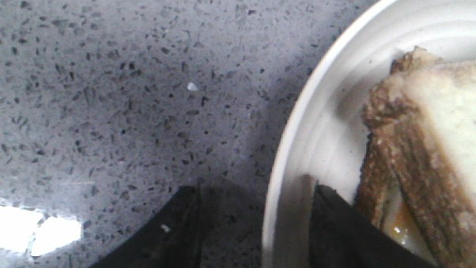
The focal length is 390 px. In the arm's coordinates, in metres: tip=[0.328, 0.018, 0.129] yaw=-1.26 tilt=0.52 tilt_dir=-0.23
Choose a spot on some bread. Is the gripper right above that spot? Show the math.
Bread: pixel (435, 115)
Going straight down, the gripper lands at: (252, 234)
Gap right in the image ≈ 0.040 m
Gap up in the image ≈ 0.036 m
Image right, in the arm's axes = (cos(yaw), sin(yaw)) = (cos(-1.26), sin(-1.26)) = (0.306, -0.952)
Image up, in the arm's axes = (-sin(yaw), cos(yaw)) = (0.952, 0.306)
Move = gap right * image right + gap up * image up = 0.040 * (0.306, -0.952) + 0.036 * (0.952, 0.306) = (0.047, -0.027) m
Goal = tip + move = (0.328, 0.018) + (0.047, -0.027) = (0.375, -0.009) m
Distance to move = sqrt(0.047^2 + (-0.027)^2) = 0.054 m
Lined up (within 0.02 m)? 0.054 >= 0.02, so no
